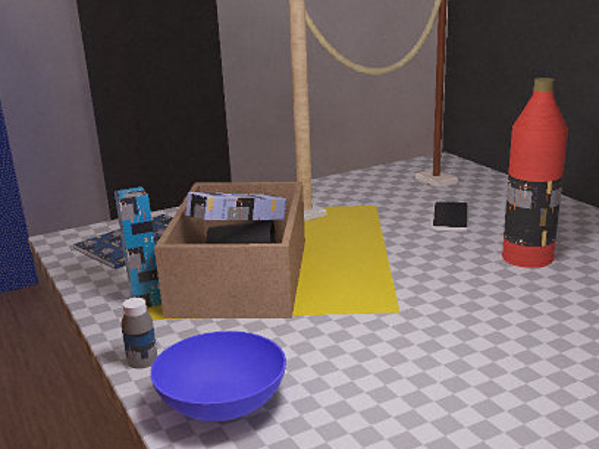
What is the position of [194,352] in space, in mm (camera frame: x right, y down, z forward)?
(-140, 171, 1000)

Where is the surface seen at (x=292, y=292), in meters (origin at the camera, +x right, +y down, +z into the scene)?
(-0.010, 0.106, 1.168)

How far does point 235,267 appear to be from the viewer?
3.692 feet

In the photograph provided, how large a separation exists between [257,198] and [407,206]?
446 millimetres

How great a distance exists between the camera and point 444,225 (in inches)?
57.38

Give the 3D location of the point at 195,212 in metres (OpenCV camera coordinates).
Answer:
(-0.163, -0.019, 1.192)

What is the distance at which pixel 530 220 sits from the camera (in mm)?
1251

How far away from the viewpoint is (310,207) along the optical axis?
154.7cm

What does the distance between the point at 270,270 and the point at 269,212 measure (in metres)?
0.180

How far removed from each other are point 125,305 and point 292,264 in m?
0.280

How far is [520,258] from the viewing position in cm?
128.2

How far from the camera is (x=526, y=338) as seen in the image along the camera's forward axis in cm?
106.6

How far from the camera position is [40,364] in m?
2.580

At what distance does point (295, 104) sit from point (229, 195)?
1.050 feet

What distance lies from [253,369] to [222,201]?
0.314 metres

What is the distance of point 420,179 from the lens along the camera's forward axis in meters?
1.731

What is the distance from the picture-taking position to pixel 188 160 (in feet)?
8.954
